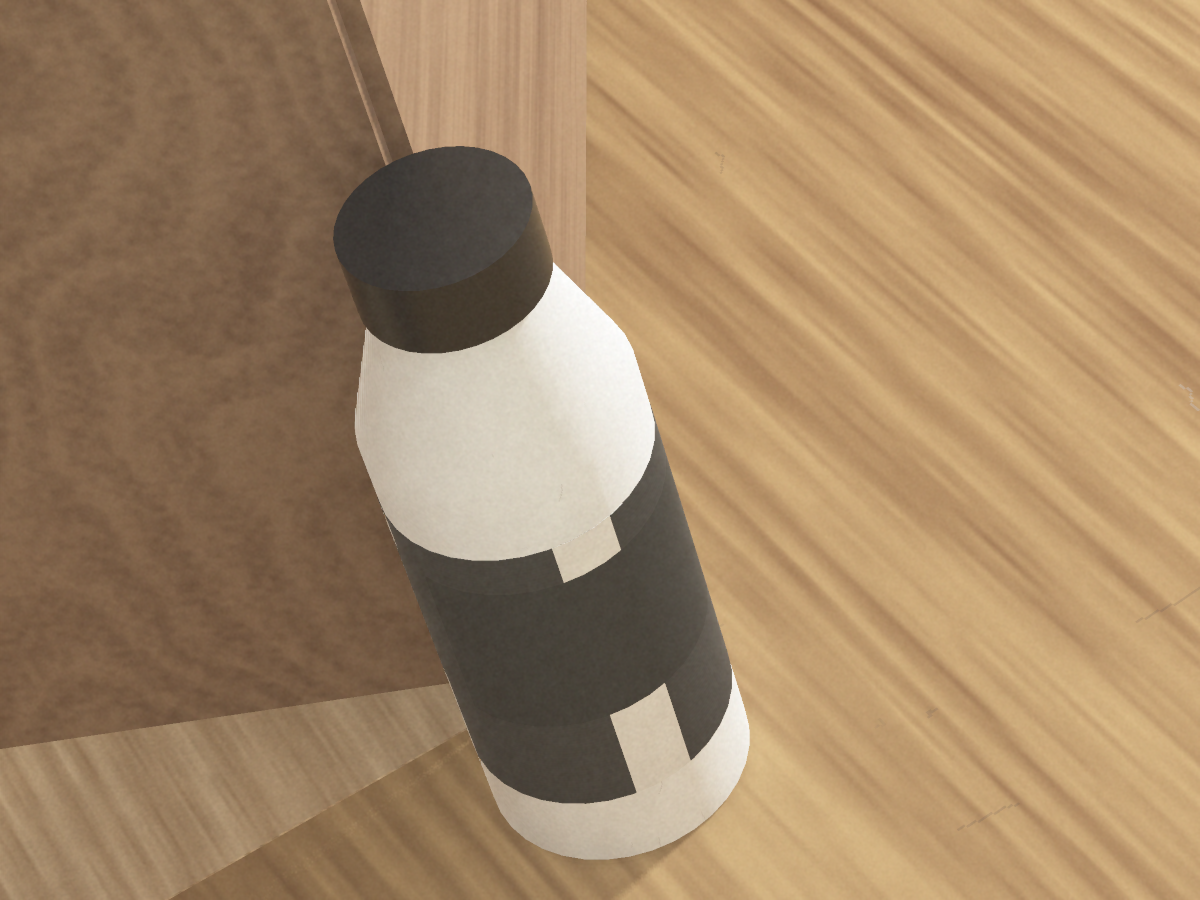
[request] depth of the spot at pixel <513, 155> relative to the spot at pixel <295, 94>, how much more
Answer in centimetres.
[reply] 10.2
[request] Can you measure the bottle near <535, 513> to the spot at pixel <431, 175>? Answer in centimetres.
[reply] 5.3
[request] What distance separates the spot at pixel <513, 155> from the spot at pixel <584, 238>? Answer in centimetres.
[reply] 6.5
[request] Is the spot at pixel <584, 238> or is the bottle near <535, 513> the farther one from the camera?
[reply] spot at pixel <584, 238>
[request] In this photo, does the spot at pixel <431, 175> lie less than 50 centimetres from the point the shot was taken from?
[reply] No
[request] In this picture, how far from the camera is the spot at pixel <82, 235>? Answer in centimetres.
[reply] 64.2
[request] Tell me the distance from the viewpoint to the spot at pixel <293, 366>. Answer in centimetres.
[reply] 66.3
